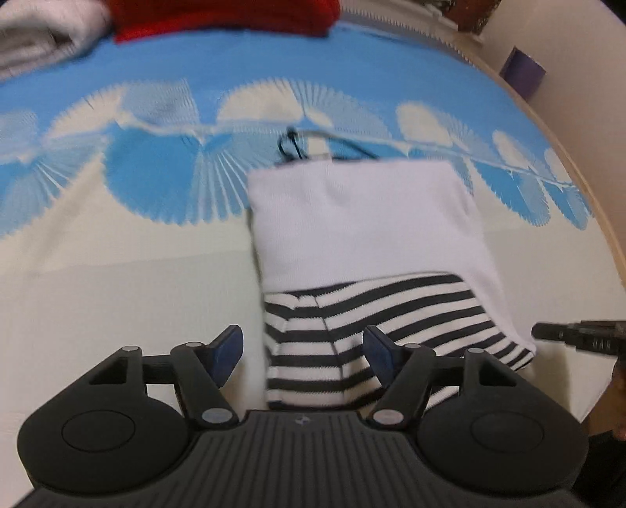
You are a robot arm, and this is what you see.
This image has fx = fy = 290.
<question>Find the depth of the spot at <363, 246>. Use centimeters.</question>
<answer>The spot at <363, 246> appears at a camera distance of 20.1 cm.</answer>
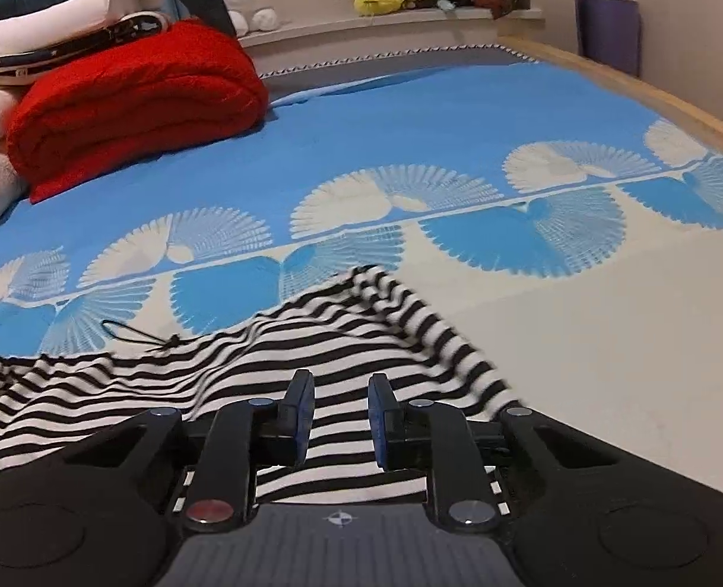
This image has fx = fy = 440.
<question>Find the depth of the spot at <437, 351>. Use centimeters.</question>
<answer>The spot at <437, 351> appears at a camera distance of 29.2 cm.</answer>
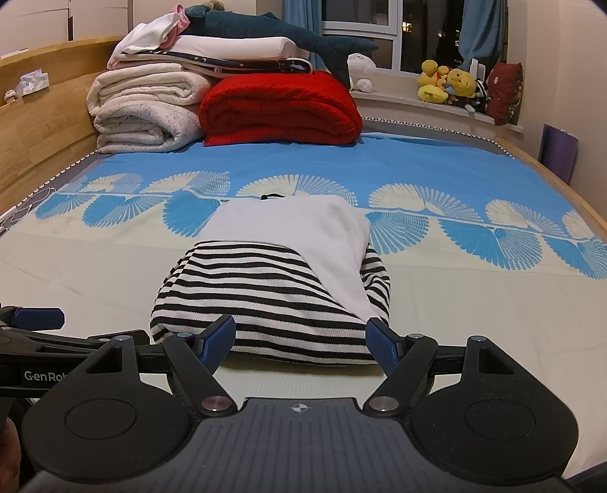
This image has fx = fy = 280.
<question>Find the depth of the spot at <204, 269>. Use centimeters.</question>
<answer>The spot at <204, 269> appears at a camera distance of 31.5 cm.</answer>
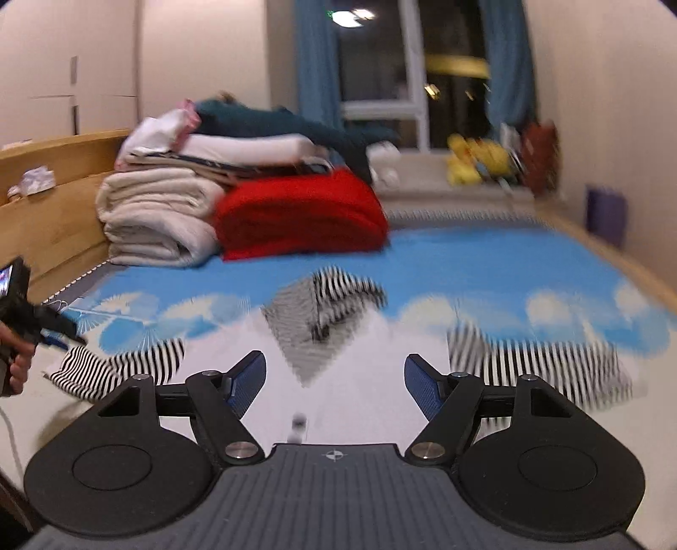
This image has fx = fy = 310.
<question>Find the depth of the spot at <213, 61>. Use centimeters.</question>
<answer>The spot at <213, 61> appears at a camera distance of 124.6 cm.</answer>
